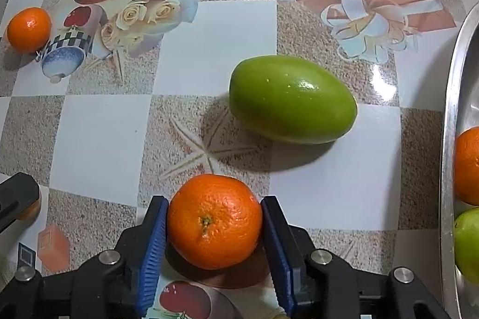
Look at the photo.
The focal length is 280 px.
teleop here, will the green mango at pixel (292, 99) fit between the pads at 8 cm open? yes
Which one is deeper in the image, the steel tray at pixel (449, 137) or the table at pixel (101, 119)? the table
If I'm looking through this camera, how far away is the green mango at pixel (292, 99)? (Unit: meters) 0.101 m
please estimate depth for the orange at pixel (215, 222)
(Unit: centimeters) 9.7 cm
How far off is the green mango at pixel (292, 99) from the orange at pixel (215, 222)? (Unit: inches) 2.1 in
